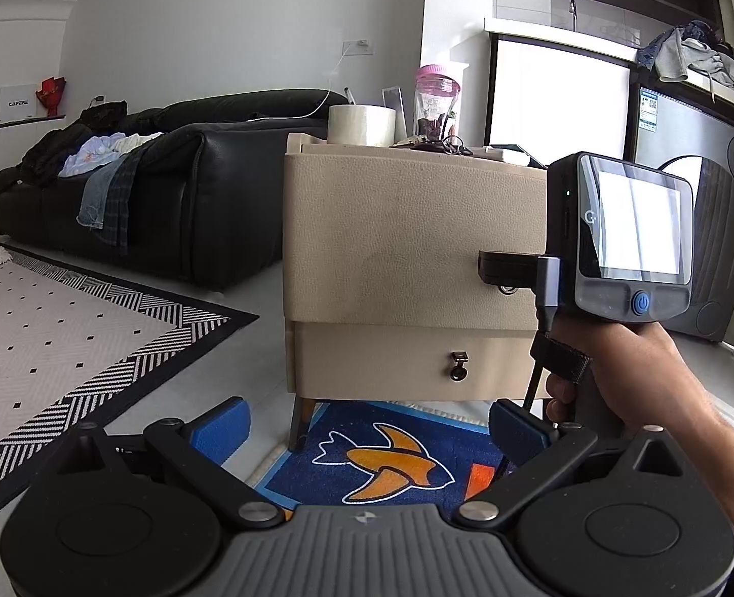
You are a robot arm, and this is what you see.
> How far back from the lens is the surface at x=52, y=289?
The depth is 1052 mm.
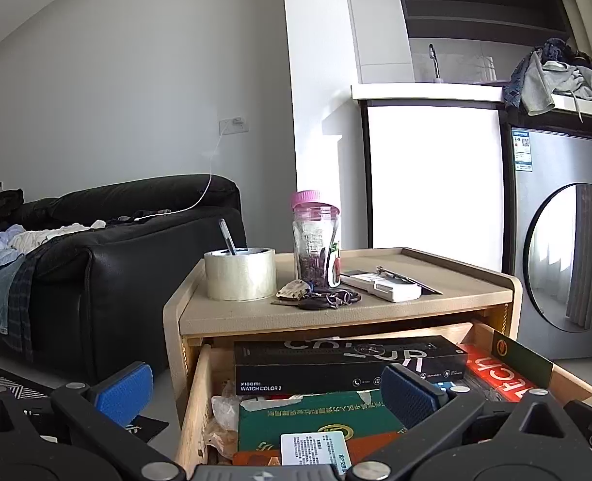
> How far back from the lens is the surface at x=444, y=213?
The depth is 1138 mm.
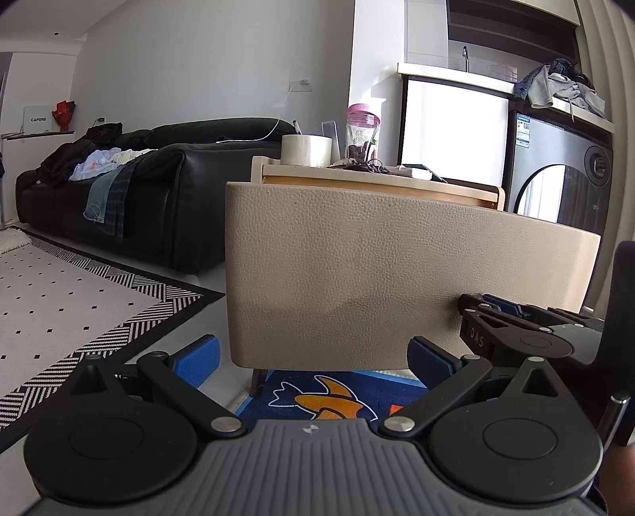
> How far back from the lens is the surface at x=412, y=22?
The depth is 1217 mm.
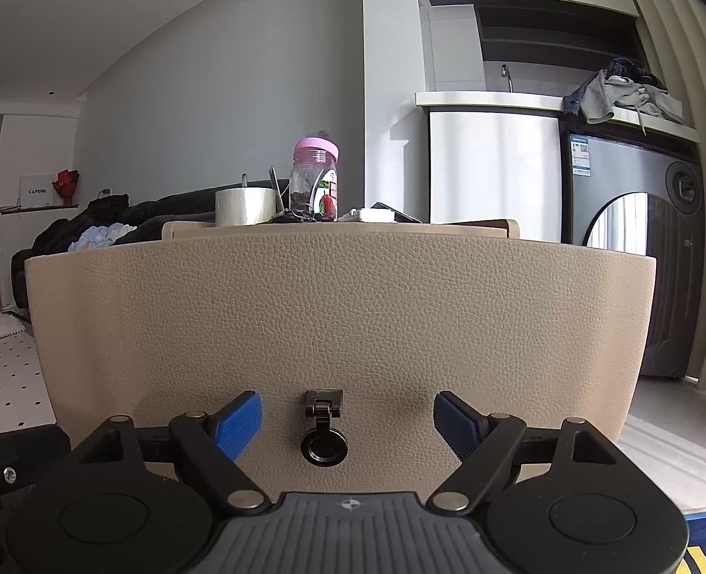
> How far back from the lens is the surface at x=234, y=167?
The depth is 2170 mm.
